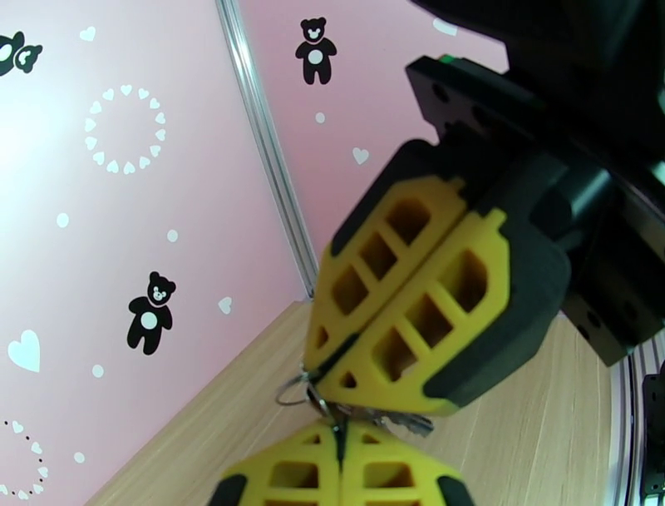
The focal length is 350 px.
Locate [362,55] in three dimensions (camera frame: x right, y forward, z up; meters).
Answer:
(0.044, 0.567, 0.383)

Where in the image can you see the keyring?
[293, 390]

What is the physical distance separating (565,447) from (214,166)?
0.77m

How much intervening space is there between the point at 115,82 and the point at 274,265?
21.68 inches

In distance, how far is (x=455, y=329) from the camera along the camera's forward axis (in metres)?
0.06

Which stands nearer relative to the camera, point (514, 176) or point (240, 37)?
point (514, 176)

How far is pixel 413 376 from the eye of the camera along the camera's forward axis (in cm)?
6.9

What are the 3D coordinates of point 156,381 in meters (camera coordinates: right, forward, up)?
(-0.339, 0.551, -0.223)

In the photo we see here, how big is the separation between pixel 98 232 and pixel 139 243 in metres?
0.09

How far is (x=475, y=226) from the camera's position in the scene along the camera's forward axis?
0.212 ft

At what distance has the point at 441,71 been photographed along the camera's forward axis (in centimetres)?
8.3

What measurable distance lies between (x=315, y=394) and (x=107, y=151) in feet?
1.96

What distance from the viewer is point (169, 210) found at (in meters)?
0.59

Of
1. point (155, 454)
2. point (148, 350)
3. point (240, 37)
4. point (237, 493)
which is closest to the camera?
point (237, 493)

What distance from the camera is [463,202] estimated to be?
0.227ft

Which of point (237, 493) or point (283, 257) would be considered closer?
point (237, 493)

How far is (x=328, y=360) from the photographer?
8.6 centimetres

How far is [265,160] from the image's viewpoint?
778mm
